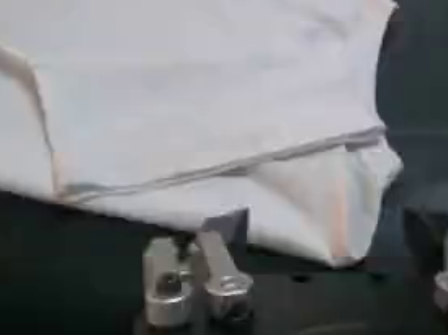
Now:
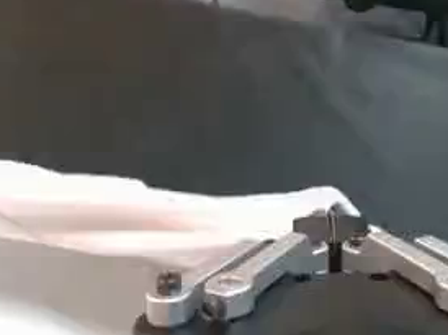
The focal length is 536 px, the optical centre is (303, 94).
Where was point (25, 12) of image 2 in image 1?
out of view
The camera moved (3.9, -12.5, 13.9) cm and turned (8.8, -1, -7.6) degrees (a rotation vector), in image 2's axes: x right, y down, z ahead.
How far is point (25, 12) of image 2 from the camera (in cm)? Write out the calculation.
In image 1: out of view, so can't triangulate
Depth ≈ 52.5 cm
